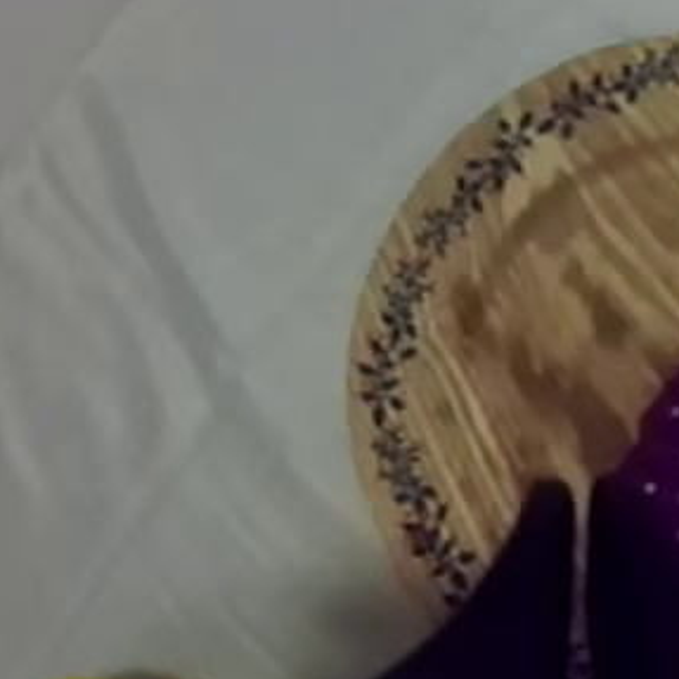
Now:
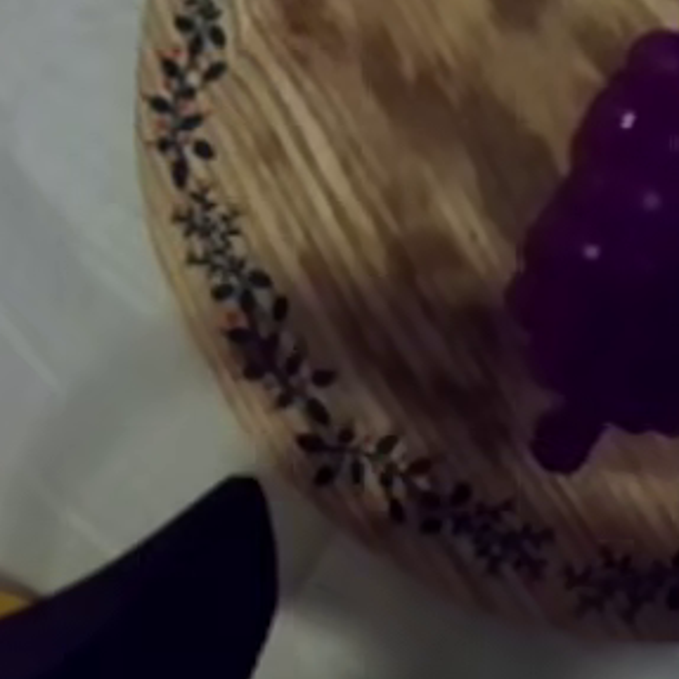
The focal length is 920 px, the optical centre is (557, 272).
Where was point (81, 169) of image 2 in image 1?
[296, 402]
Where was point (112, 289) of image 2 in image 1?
[311, 488]
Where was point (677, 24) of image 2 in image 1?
out of view
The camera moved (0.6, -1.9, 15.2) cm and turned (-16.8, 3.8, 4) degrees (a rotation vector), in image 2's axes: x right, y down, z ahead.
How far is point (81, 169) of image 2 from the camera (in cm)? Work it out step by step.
Match in image 1: (296, 402)
Lens distortion: too large to triangulate
Depth by eye ≈ 29.3 cm
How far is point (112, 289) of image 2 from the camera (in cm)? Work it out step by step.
Match in image 1: (311, 488)
Lens distortion: too large to triangulate
Depth by eye ≈ 29.6 cm
